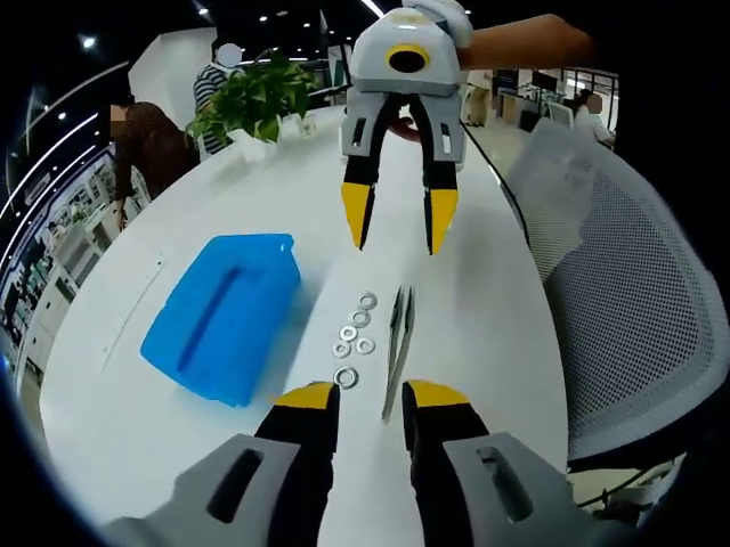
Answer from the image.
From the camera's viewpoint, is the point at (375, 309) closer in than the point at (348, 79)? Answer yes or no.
yes

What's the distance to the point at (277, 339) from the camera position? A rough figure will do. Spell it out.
two hundred seven millimetres

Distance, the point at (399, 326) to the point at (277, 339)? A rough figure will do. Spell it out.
one hundred thirteen millimetres

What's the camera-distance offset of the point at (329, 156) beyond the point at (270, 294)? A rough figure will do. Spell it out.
three hundred forty-two millimetres

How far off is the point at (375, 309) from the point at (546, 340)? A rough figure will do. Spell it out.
one hundred sixty-seven millimetres

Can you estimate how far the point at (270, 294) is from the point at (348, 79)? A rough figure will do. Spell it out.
two thousand fifty-six millimetres

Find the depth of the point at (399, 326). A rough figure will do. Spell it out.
two hundred five millimetres

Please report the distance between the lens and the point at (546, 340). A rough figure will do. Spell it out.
one hundred seventy-one millimetres

